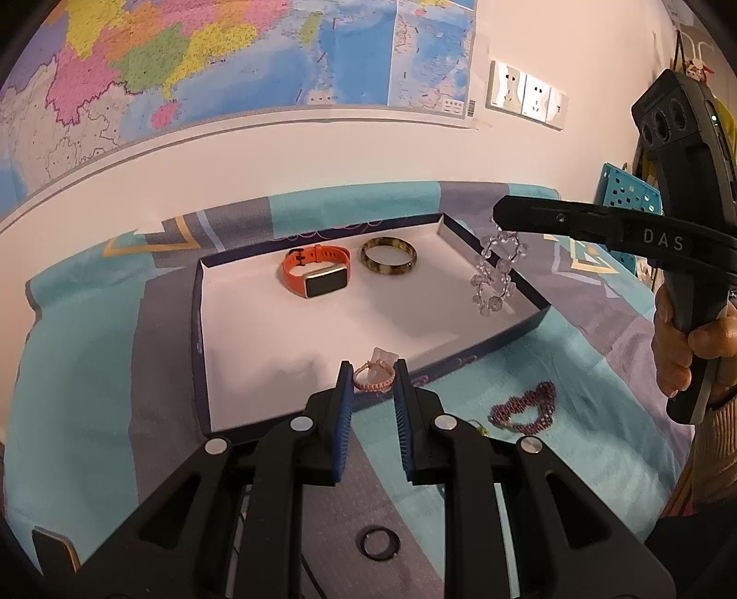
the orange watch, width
0.063 m

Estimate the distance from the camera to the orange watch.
0.254 m

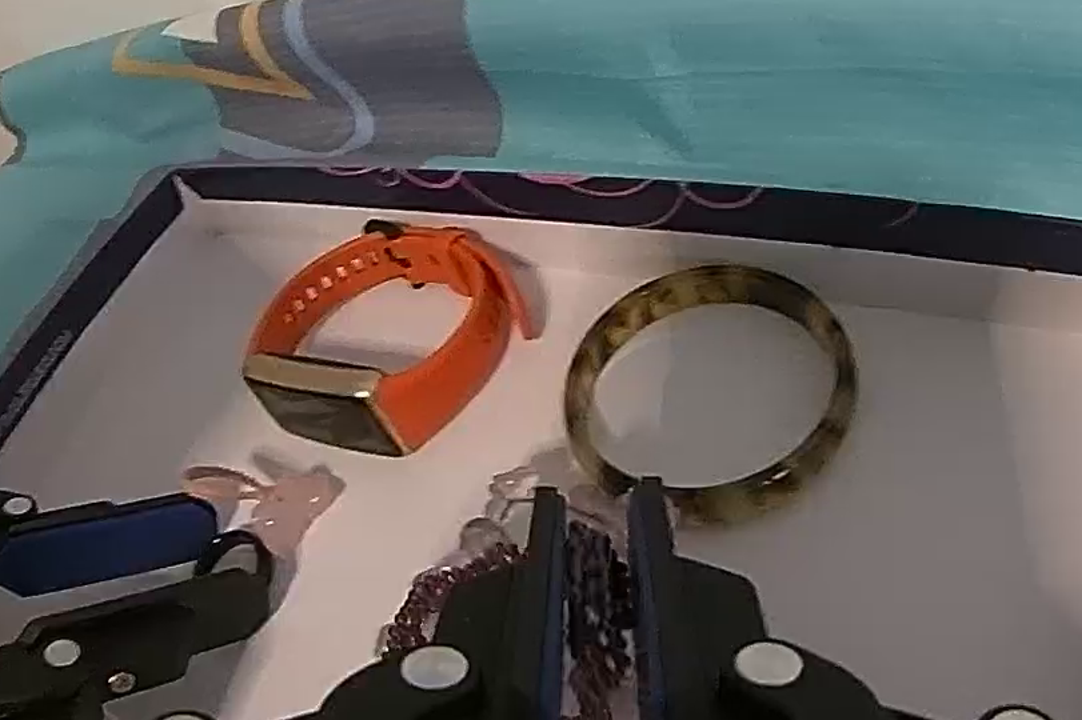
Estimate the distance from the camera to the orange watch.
0.172 m

